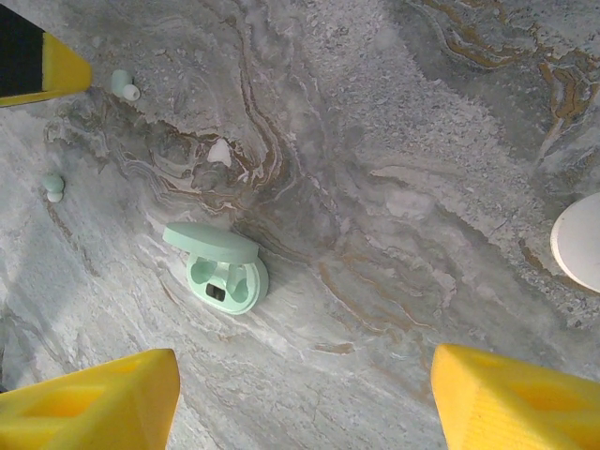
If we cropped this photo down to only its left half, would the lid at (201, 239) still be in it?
yes

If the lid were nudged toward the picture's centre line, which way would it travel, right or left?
right

